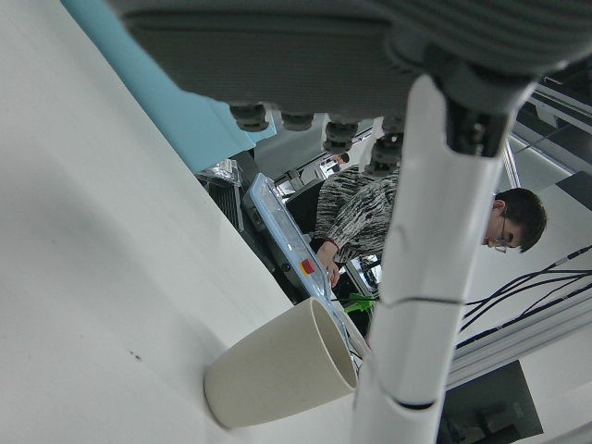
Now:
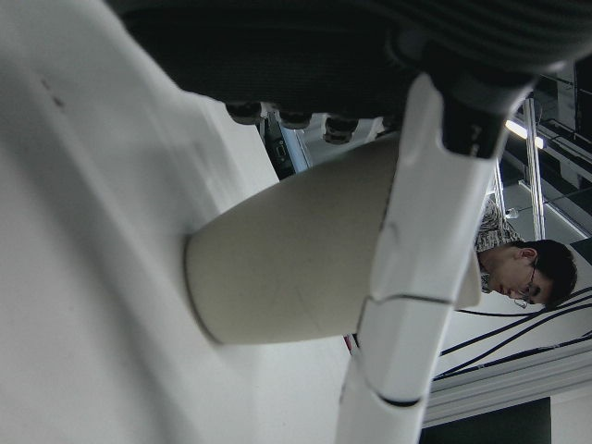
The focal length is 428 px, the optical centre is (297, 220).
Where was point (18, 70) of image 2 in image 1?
[118, 353]
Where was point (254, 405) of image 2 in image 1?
out of view
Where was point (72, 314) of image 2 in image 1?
out of view
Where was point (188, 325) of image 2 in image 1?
[209, 425]
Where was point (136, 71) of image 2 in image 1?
[154, 286]
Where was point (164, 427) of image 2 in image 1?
out of view
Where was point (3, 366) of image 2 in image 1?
out of view
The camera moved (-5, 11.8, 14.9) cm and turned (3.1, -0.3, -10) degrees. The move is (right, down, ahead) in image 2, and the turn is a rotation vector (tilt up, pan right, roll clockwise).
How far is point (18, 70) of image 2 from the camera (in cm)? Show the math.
Match in image 1: (118, 353)
Lens distortion: small
Without the rotation = (118, 353) rotated by (-3.1, 0.3, 10) degrees = (95, 345)
Disparity in y = 345 - 70 = 275 px
Pixels from centre = 345 - 220 = 125 px
Depth = (focal length × move down - pixels from centre × move ahead) / disparity = (428 × 11.8 - 125 × 14.9) / 275 = (5050.4 - 1862.5) / 275 = 3187.9 / 275 = 11.6 cm
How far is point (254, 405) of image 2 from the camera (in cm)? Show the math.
Match in image 1: out of view, so can't triangulate
Depth ≈ 20.0 cm
